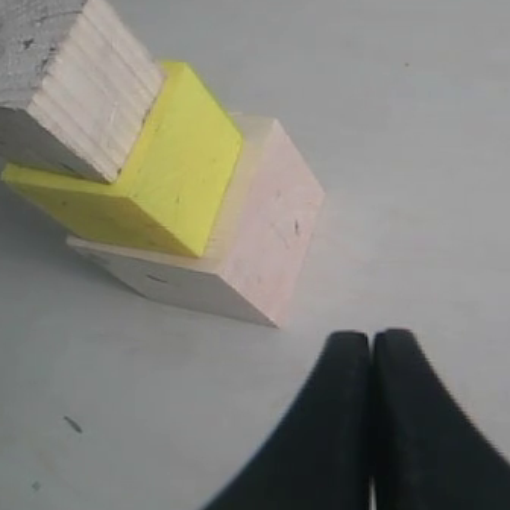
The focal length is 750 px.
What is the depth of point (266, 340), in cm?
38.7
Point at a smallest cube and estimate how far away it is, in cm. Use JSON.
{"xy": [245, 277], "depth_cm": 34.1}
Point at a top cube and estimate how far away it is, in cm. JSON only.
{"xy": [38, 70], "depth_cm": 23.6}
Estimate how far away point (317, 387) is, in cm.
9.5
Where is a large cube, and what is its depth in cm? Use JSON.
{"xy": [163, 201], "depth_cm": 29.0}
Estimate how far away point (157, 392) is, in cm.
38.9
